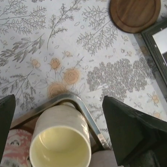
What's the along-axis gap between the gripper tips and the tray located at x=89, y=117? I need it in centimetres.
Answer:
5.8cm or so.
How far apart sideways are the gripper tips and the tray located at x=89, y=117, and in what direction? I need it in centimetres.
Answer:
Around 5.6cm to the right.
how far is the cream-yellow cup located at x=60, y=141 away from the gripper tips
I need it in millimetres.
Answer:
Approximately 179mm.
